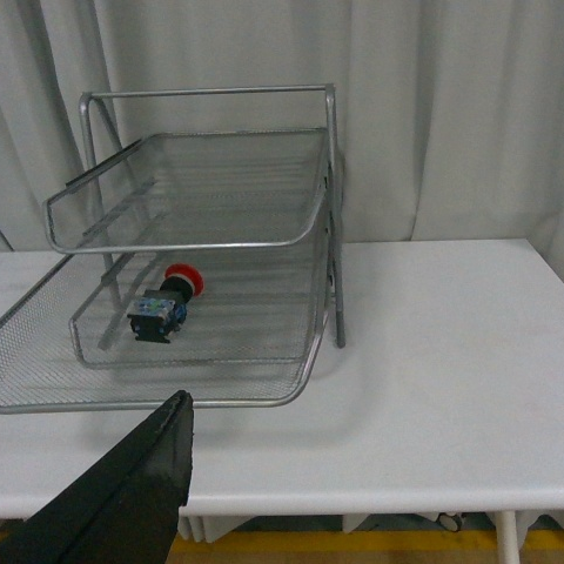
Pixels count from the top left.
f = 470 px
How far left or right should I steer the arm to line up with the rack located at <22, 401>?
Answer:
238mm to the left
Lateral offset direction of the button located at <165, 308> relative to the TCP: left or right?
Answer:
Left
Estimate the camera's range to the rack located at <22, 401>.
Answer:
348mm
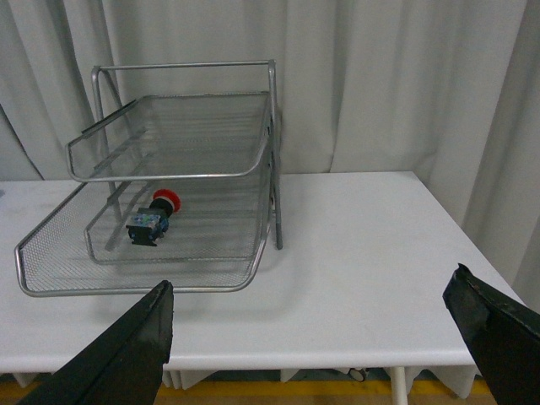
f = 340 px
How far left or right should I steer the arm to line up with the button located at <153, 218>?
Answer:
148mm to the left
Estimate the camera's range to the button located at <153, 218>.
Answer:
400mm
